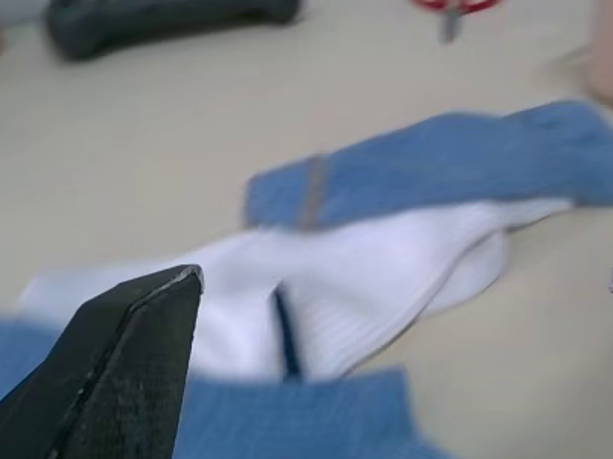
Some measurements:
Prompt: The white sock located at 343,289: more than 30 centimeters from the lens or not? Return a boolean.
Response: false

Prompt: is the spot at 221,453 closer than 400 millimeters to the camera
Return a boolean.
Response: true

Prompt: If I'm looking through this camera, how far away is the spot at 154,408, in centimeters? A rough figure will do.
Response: 8

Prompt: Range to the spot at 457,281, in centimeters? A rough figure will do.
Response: 25

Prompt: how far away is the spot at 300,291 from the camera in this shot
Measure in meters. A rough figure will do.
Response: 0.24

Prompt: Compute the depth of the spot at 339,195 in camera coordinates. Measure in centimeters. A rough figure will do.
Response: 29

